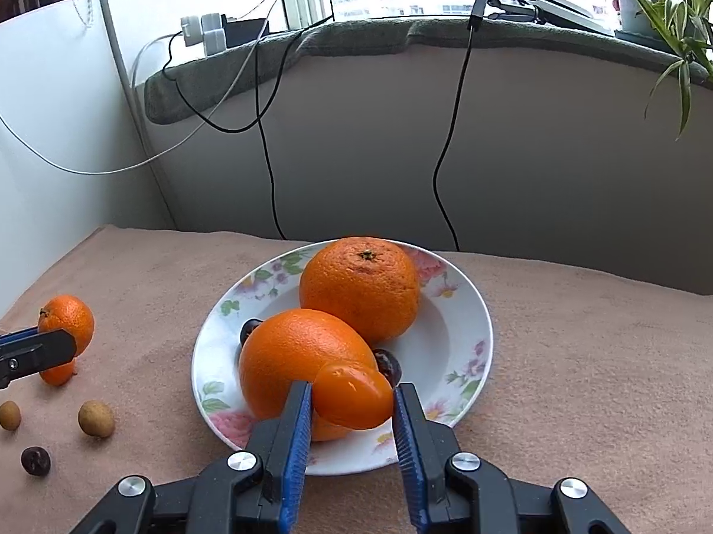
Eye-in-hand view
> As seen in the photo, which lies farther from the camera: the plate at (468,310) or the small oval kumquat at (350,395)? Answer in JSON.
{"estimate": "plate"}
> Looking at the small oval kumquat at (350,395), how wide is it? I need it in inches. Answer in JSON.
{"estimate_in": 1.0}
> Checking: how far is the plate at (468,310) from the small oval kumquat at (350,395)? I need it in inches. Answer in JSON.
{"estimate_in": 5.0}
